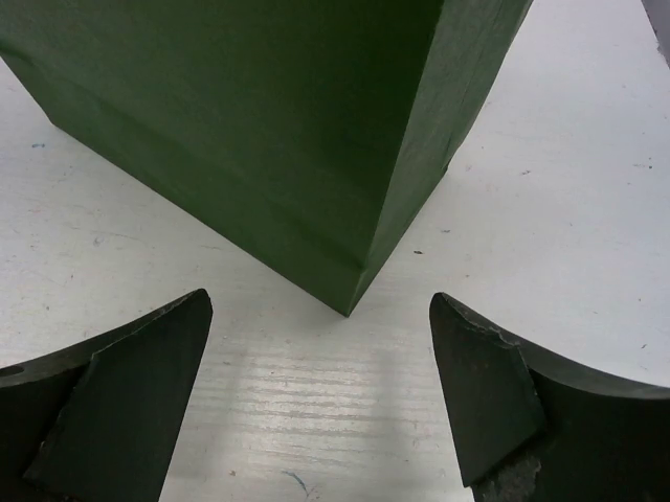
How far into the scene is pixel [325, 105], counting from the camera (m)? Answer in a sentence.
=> Along the camera's viewing axis, pixel [325, 105] is 0.096m out.
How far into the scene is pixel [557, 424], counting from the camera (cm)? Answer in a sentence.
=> The camera sees pixel [557, 424] at a depth of 6.5cm.
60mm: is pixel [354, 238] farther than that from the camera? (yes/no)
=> Yes
